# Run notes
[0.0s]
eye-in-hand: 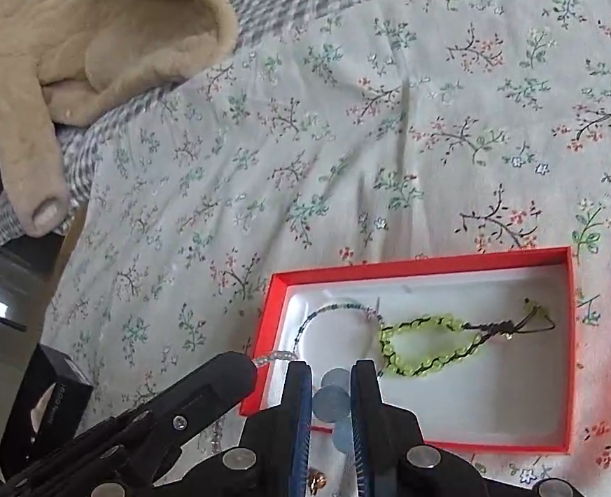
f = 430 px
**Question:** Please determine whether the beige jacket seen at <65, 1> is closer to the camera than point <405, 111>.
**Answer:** no

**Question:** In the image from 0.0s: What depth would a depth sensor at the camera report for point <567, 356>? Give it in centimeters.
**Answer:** 16.2 cm

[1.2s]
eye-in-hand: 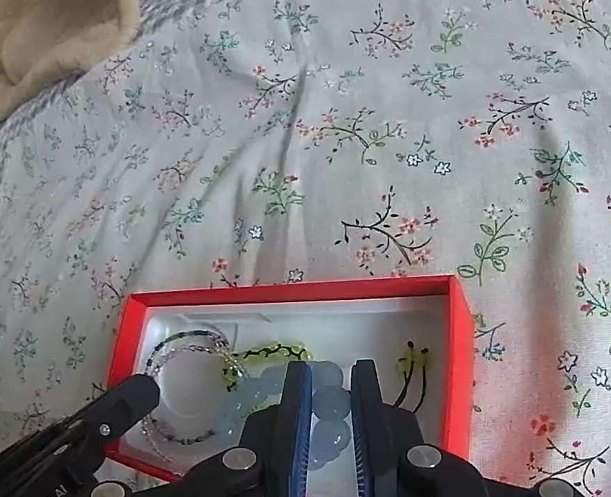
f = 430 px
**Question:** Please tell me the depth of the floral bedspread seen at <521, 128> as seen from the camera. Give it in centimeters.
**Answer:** 22.5 cm

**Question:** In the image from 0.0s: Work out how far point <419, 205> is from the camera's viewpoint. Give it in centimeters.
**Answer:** 29.8 cm

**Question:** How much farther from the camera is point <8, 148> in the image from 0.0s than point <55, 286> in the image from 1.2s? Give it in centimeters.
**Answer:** 45.7 cm

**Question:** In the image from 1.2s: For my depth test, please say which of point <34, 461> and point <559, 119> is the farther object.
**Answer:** point <559, 119>

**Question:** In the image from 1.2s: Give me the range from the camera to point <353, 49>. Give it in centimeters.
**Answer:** 34.3 cm

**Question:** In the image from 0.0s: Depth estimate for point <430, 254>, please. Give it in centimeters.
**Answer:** 27.8 cm

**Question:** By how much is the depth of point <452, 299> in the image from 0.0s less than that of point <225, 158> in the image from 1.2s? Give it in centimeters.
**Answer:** 13.0 cm

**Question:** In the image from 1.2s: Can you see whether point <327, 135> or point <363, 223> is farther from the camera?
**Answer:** point <327, 135>

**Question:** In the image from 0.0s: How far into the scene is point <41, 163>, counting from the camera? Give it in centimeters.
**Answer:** 82.1 cm

